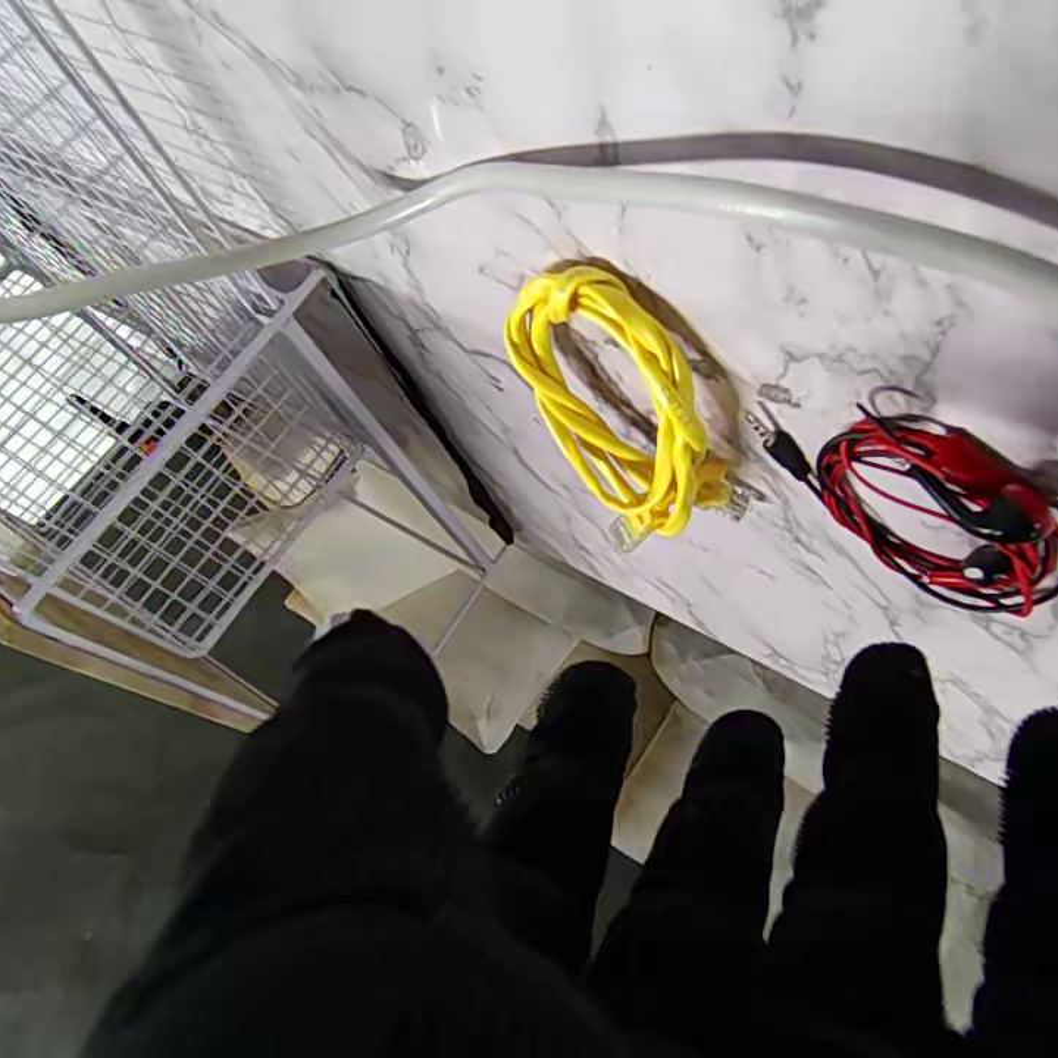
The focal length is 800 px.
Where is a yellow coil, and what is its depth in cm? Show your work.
Position in the image: (660, 482)
Opposite edges: (547, 274), (688, 516)
Span in pixels = √((688 - 547)² + (516 - 274)²) = 280 px
True span ≈ 8.7 cm
Depth = focal length · true span / span in pixels = 800 · 8.7 / 280 = 24.9 cm
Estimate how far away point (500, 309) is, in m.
0.279
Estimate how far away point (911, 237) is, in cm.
15.1
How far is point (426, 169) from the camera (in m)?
0.228
